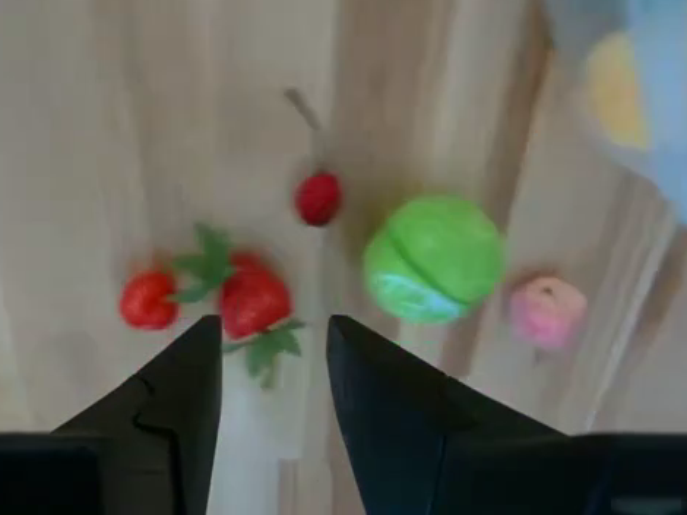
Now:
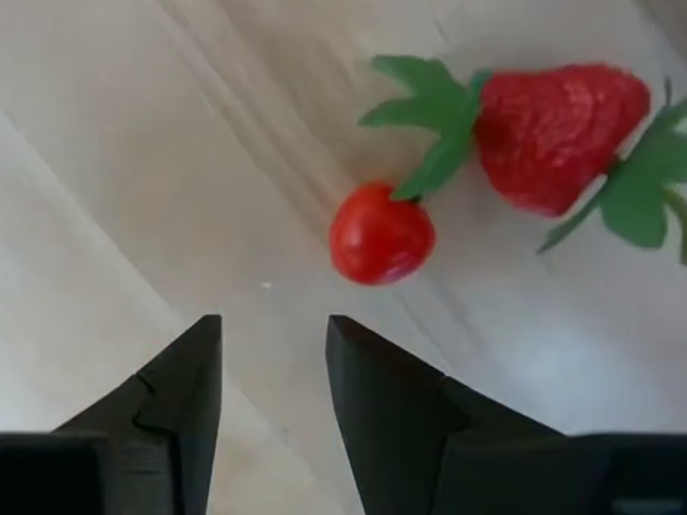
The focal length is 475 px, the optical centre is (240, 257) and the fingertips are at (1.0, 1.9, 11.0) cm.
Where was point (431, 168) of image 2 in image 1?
[190, 293]
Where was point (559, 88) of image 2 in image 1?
[261, 289]
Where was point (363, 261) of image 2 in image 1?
[132, 316]
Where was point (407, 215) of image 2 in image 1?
[167, 309]
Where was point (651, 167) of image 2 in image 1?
[275, 340]
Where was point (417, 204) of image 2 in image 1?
[175, 305]
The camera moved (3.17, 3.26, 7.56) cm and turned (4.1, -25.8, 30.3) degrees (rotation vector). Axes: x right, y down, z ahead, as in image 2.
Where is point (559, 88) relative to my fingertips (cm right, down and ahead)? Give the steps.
In image 1: (261, 289)
Lens distortion: small
With the camera's turn undone = (261, 289) rotated by (-4.1, 25.8, -30.3) degrees = (512, 250)
Shift in y = 250 - 88 = 162 px
Pixels from centre = 250 - 257 = -7 px
Depth = (focal length * move down - pixels from centre * move ahead) / shift = (475 * 3.26 - (-7) * 7.56) / 162 = (1548.5 - (-52.92)) / 162 = 1601.42 / 162 = 9.9 cm
Right of the camera = (x - centre x) * depth / focal length = (559 - 240) * 9.9 / 475 = 6.6 cm
Down from the camera = (y - centre y) * depth / focal length = (88 - 257) * 9.9 / 475 = -3.5 cm
From the fingertips = (right, down, depth) - fingertips = (6.6, -3.5, 9.9) - (1.0, 1.9, 11.0) = (5.6, -5.4, -1.1) cm
Between the fingers? no
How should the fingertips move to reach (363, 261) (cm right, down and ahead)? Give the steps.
In image 1: (132, 316)
Lens distortion: small
With the camera's turn undone = (132, 316) rotated by (-4.1, 25.8, -30.3) degrees = (395, 342)
Shift in y = 342 - 261 = 81 px
Pixels from centre = 342 - 257 = 85 px
Depth = (focal length * move down - pixels from centre * move ahead) / shift = (475 * 3.26 - 85 * 7.56) / 81 = (1548.5 - 642.6) / 81 = 905.9 / 81 = 11.2 cm
Right of the camera = (x - centre x) * depth / focal length = (363 - 240) * 11.2 / 475 = 2.9 cm
Down from the camera = (y - centre y) * depth / focal length = (261 - 257) * 11.2 / 475 = 0.1 cm
From the fingertips = (right, down, depth) - fingertips = (2.9, 0.1, 11.2) - (1.0, 1.9, 11.0) = (1.9, -1.8, 0.2) cm
Between the fingers? maybe
